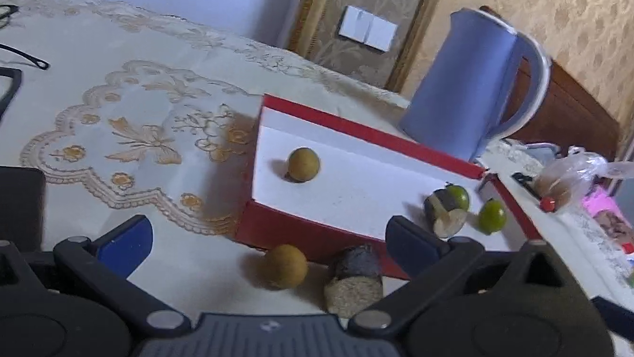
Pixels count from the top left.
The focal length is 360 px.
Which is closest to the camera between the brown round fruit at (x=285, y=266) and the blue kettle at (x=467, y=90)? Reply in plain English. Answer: The nearer one is the brown round fruit.
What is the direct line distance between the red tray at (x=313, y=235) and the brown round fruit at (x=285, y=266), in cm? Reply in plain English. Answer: It's about 3 cm.
